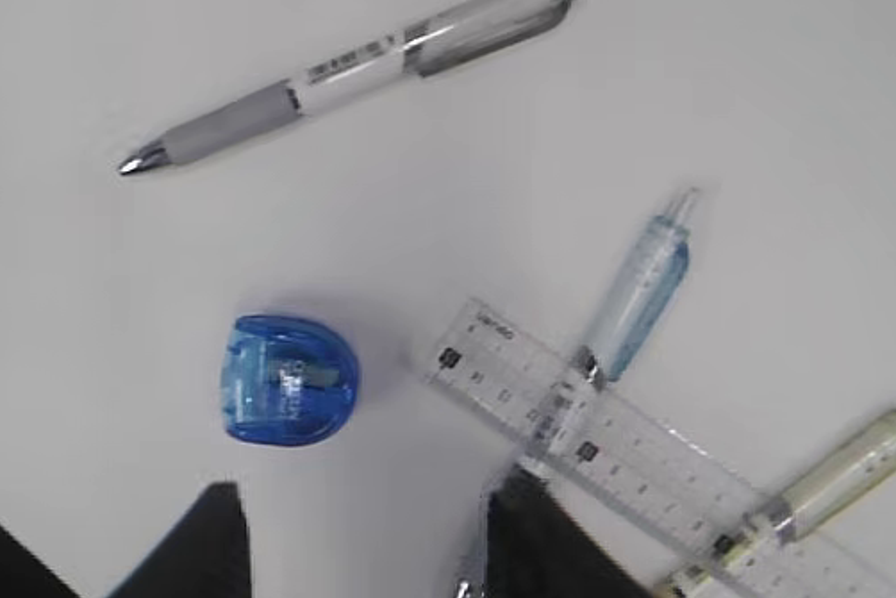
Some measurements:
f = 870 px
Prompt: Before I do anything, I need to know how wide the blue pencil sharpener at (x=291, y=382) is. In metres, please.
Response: 0.040 metres

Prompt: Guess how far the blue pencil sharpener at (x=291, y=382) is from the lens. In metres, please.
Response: 0.252 metres

